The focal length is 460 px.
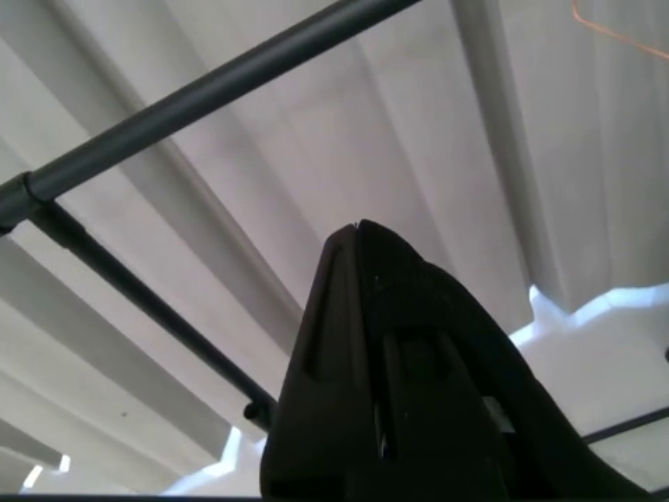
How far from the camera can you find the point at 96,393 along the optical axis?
1.17 metres

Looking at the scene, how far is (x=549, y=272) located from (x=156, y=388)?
3.627 feet

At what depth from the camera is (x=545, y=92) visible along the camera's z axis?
0.84 meters

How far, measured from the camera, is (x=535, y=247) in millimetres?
1120

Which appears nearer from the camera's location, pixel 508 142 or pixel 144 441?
pixel 508 142

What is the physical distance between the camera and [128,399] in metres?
1.20

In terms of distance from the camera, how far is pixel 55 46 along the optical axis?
69.1cm

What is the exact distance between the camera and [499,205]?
39.56 inches

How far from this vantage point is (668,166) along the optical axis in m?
0.97

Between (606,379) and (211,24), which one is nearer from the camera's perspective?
(211,24)

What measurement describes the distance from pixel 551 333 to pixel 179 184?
1033mm

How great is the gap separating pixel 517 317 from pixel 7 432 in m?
1.68

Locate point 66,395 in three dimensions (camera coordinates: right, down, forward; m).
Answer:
(-0.704, 0.380, 1.149)

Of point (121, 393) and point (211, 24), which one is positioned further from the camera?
point (121, 393)

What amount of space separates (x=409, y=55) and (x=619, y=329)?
0.92 m

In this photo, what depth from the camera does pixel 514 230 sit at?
3.572ft

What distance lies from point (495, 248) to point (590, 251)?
9.80 inches

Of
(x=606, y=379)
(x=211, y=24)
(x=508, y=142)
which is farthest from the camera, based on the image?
(x=606, y=379)

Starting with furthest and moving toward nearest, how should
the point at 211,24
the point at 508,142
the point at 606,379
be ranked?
the point at 606,379
the point at 508,142
the point at 211,24

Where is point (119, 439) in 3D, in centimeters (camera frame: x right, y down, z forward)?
(-63.7, 56.0, 130.1)

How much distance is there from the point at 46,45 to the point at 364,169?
22.44 inches

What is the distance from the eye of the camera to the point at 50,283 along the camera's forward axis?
99.6 centimetres

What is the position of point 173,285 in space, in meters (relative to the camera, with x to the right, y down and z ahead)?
(-0.372, 0.080, 1.029)
